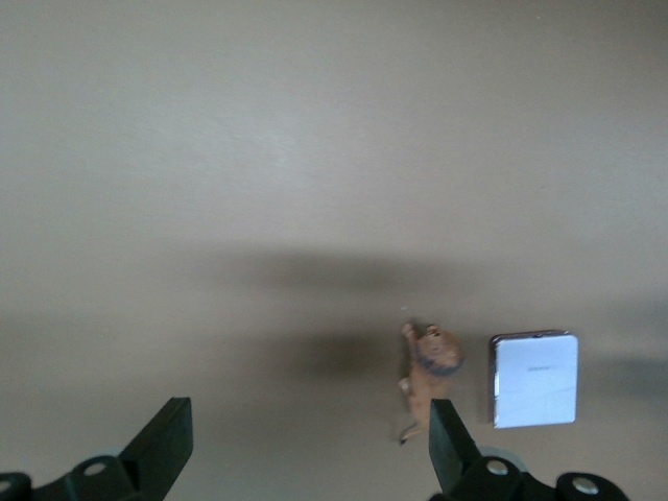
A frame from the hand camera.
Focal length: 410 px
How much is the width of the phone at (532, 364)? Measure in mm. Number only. 80
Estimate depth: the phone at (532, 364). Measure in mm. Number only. 362
